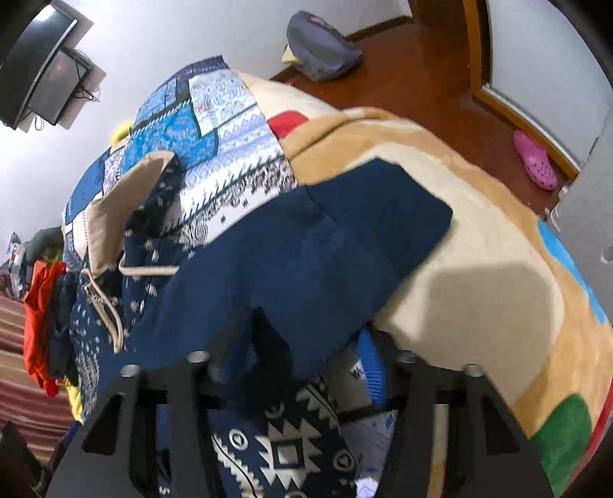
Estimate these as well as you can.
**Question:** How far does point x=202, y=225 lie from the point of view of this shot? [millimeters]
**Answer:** Roughly 222 mm from the viewpoint.

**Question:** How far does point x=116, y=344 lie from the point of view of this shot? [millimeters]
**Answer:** Roughly 195 mm from the viewpoint.

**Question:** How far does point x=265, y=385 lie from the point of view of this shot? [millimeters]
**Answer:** Roughly 103 mm from the viewpoint.

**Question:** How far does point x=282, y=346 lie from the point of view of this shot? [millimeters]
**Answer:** Roughly 109 mm from the viewpoint.

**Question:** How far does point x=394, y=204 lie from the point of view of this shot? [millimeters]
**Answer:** Roughly 131 mm from the viewpoint.

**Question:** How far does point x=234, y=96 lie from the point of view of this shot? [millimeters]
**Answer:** Roughly 374 mm from the viewpoint.

